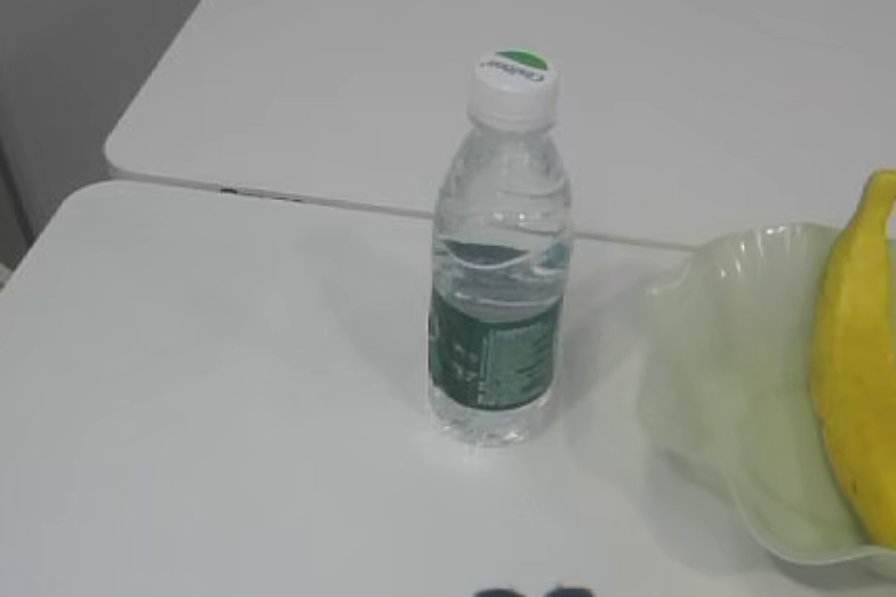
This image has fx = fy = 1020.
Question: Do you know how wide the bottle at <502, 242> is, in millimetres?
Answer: 54 millimetres

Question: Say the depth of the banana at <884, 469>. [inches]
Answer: 16.9 inches

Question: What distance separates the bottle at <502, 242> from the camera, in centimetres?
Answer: 39.2 centimetres

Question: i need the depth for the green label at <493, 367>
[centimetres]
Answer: 42.8 centimetres

